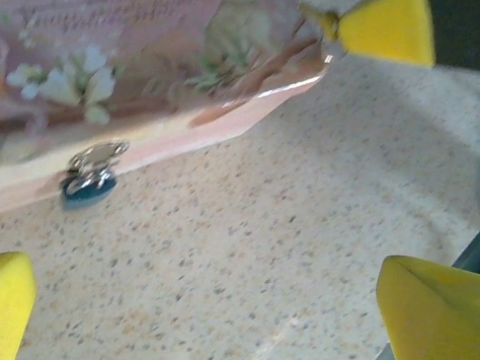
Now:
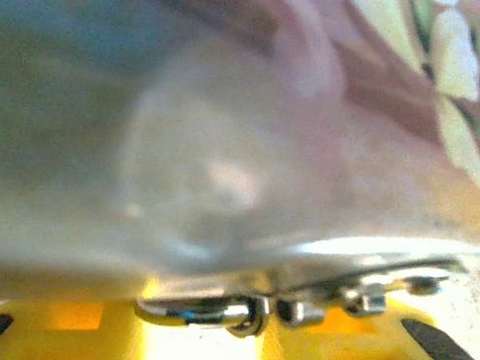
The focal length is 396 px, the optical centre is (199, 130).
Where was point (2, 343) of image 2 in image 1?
on the gripper
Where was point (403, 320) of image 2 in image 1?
on the gripper
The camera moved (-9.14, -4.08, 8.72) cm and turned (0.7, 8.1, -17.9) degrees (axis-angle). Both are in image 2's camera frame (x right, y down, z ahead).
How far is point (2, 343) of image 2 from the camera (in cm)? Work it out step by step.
Match in image 1: it moves with the camera, so can't triangulate
Estimated depth ≈ 5.6 cm
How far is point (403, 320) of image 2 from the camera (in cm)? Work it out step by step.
Match in image 1: it moves with the camera, so can't triangulate
Estimated depth ≈ 6.1 cm
